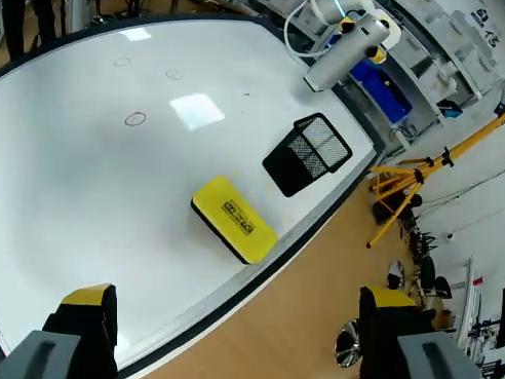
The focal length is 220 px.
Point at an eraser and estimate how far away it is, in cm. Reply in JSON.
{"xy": [233, 219], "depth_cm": 25.1}
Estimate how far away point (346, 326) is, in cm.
114.1
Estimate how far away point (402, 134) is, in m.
1.331
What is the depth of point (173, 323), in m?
0.205
